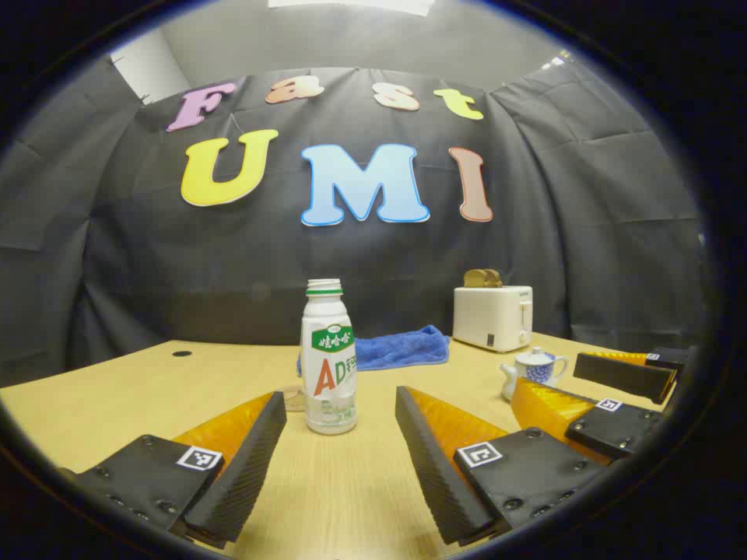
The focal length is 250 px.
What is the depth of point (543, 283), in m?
0.668
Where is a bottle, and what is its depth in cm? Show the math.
Location: (327, 331)
Endpoints: (301, 357), (355, 356)
Size in pixels = √((355 - 301)² + (357 - 356)²) = 54 px
Real size ≈ 5.8 cm
Distance from the camera = focal length · real size / size in pixels = 250 · 5.8 / 54 = 26.9 cm
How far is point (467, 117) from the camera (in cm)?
67.2
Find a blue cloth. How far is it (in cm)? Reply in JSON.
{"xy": [407, 348], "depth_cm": 53.5}
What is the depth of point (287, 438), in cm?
25.4
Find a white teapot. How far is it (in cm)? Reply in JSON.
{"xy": [535, 362], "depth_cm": 24.0}
